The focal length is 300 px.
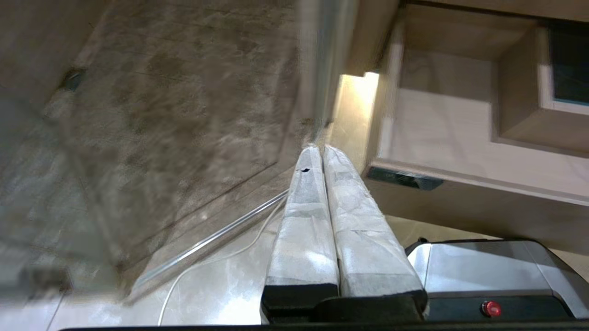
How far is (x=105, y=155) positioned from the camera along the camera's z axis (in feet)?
2.792

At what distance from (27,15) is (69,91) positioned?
0.273 metres

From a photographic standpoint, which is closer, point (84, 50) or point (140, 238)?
point (140, 238)

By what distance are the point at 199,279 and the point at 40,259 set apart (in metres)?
0.431

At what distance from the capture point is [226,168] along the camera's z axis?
825mm

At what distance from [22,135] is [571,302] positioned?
1.382 meters

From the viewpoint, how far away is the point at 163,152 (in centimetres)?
84.6

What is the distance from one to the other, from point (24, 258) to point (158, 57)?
2.246 feet

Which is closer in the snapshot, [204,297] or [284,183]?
[204,297]

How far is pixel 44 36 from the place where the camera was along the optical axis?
996 millimetres

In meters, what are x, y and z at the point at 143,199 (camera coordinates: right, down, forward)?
(-0.404, 0.078, 0.796)

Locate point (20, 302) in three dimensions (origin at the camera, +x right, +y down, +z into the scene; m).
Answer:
(-0.661, 0.318, 0.718)

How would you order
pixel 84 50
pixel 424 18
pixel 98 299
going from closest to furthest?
pixel 424 18, pixel 98 299, pixel 84 50

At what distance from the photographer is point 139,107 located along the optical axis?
906 millimetres

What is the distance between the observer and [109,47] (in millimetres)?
1000

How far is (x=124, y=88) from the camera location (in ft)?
3.068

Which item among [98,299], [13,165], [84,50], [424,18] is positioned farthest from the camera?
[84,50]

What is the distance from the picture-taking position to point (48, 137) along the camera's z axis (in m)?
0.889

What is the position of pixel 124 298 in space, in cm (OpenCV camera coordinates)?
(-40.6, 30.7, 70.8)

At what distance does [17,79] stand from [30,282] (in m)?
0.623

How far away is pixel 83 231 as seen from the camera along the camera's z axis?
0.780 m

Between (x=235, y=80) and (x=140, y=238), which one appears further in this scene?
(x=235, y=80)

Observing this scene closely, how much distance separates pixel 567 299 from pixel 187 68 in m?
1.056
